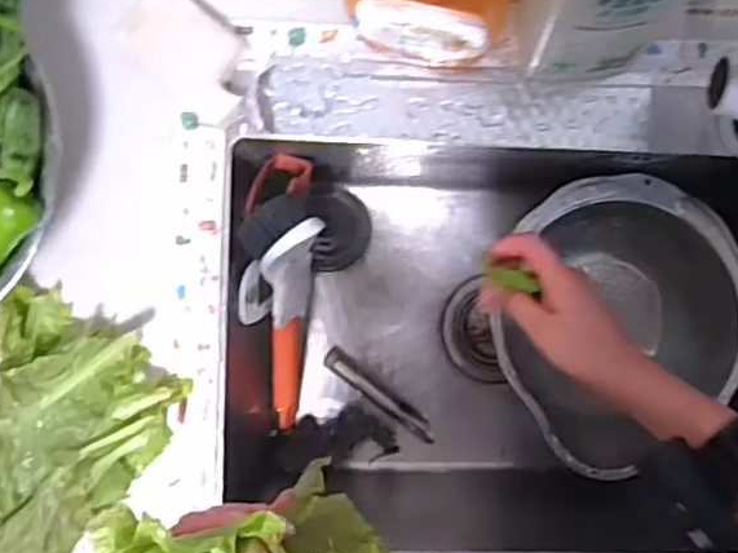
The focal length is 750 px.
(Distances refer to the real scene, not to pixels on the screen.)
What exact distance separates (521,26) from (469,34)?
0.206ft

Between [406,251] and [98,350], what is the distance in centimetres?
31.6

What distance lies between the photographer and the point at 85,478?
553mm

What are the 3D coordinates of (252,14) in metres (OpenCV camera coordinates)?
(-0.086, -0.195, 0.570)

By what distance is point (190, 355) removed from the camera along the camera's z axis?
0.572 m

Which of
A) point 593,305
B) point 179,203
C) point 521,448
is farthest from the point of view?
point 521,448

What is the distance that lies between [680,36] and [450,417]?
418mm

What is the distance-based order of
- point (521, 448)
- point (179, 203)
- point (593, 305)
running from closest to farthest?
point (593, 305) < point (179, 203) < point (521, 448)

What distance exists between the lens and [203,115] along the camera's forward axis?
22.30 inches

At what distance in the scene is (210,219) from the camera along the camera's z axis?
0.571 meters

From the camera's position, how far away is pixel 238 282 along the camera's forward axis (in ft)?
1.954

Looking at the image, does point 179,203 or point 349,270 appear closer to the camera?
point 179,203

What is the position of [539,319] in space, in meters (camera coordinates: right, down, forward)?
(0.121, 0.031, 0.526)

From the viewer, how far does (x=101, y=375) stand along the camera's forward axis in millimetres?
554

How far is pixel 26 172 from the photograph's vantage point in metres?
0.500

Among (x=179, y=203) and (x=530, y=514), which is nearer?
(x=179, y=203)

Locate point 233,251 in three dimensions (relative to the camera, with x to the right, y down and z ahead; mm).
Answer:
(-100, -19, 575)

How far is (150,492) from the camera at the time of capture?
1.865 feet

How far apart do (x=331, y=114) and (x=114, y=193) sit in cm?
17.1

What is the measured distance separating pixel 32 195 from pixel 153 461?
0.675ft

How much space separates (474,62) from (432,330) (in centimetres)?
29.1

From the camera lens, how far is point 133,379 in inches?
22.13

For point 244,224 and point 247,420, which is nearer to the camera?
point 244,224
